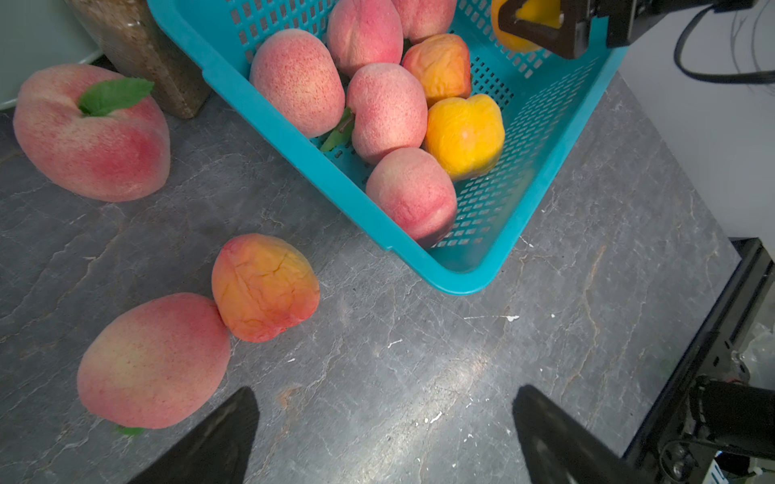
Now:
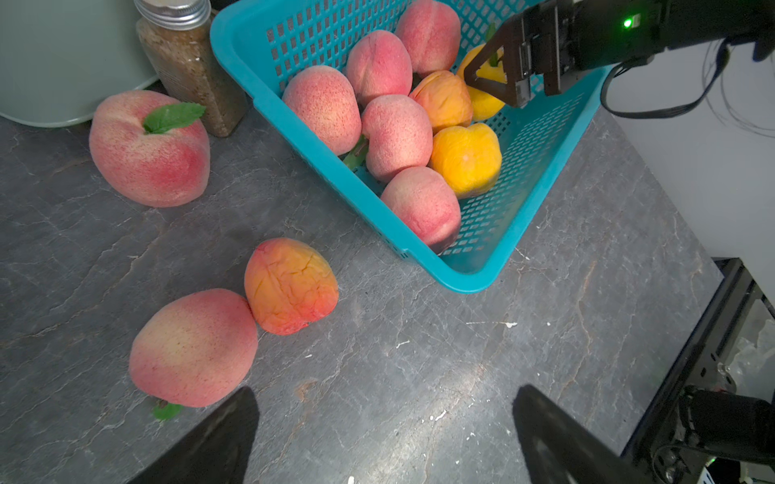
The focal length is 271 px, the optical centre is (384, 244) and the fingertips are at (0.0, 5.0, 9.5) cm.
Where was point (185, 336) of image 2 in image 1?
[136, 354]
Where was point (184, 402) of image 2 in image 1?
[142, 425]
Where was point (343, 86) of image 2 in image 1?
[318, 50]
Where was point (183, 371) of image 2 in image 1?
[135, 393]
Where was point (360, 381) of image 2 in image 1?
[349, 385]
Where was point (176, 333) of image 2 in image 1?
[126, 350]
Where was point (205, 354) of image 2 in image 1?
[161, 372]
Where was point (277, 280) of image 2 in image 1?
[246, 283]
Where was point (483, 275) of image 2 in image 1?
[480, 273]
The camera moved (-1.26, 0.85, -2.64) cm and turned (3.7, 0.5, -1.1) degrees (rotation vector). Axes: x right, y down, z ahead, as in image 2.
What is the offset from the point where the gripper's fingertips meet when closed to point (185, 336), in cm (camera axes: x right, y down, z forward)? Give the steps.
Match in image 1: (136, 354)
Lens distortion: small
Without the rotation = (136, 354) rotated by (-3.7, -0.5, 1.1) degrees = (122, 371)
Shift in x = 122 - 185 = -63 px
Pixels from centre = 122 - 384 = -262 px
Depth = (focal length * move right - pixels from centre * move ahead) / shift = (271 * (-1.26) - (-262) * (-2.64)) / (-63) = (-341.46 - 691.68) / (-63) = -1033.14 / (-63) = 16.4 cm
Right of the camera ≈ -12.1 cm
Down from the camera ≈ 5.2 cm
Offset = (right, down, depth) - fingertips = (-12.1, 5.2, 16.4) - (0.0, 5.0, 9.5) = (-12.1, 0.2, 6.9) cm
Between the fingers? no
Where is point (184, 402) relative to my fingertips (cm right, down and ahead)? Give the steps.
Match in image 1: (142, 425)
Lens distortion: small
Without the rotation = (142, 425) rotated by (-3.7, -0.5, 1.1) degrees = (122, 448)
Shift in x = 122 - 184 = -62 px
Pixels from centre = 122 - 384 = -262 px
Depth = (focal length * move right - pixels from centre * move ahead) / shift = (271 * (-1.26) - (-262) * (-2.64)) / (-62) = (-341.46 - 691.68) / (-62) = -1033.14 / (-62) = 16.7 cm
Right of the camera ≈ -12.4 cm
Down from the camera ≈ 9.1 cm
Offset = (right, down, depth) - fingertips = (-12.4, 9.1, 16.7) - (0.0, 5.0, 9.5) = (-12.4, 4.1, 7.2) cm
Between the fingers? no
